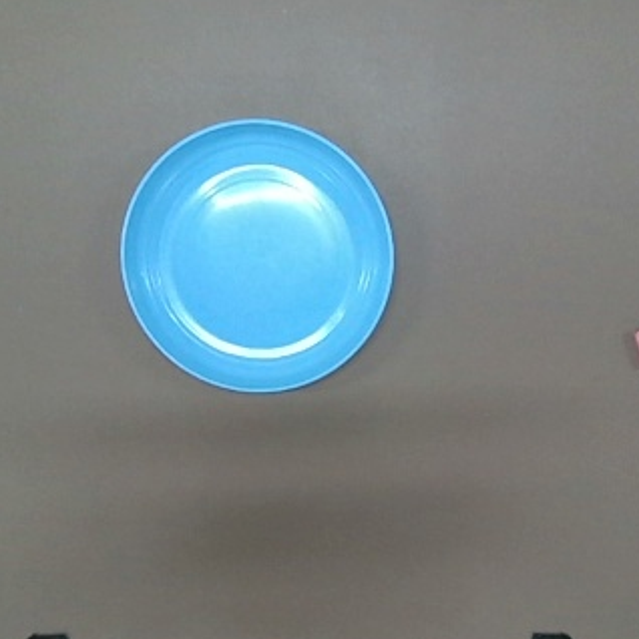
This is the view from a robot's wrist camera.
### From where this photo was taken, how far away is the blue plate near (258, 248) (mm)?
That's 583 mm.

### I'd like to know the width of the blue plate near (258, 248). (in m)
That'd be about 0.195 m.

